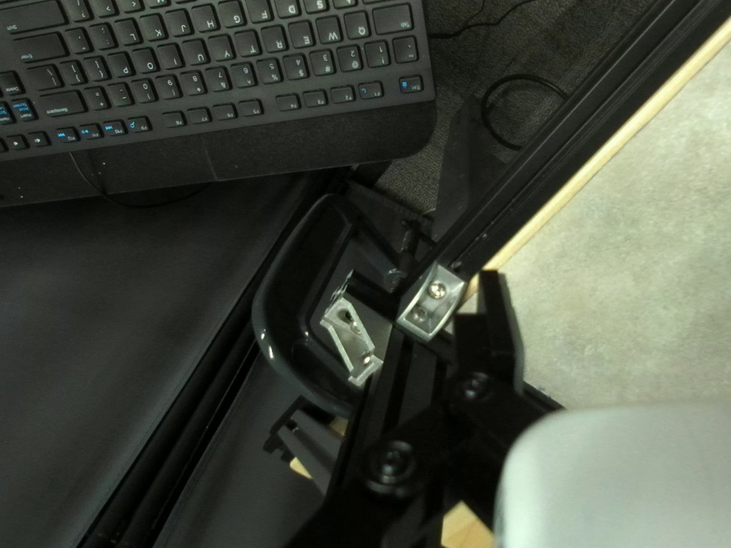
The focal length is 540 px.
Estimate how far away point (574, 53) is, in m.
1.02
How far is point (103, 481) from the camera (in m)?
0.50
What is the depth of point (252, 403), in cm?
62.7
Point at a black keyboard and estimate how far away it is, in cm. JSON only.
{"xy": [78, 75], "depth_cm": 38.7}
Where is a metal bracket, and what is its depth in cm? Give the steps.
Position in the image: (433, 297)
Edges: (409, 332), (452, 272)
Size in pixels = sqrt((452 - 409)**2 + (332 - 272)**2) = 74 px
Physical size ~ 3.5 cm
Distance from the camera = focal length * physical size / size in pixels = 540 * 3.5 / 74 = 25.5 cm
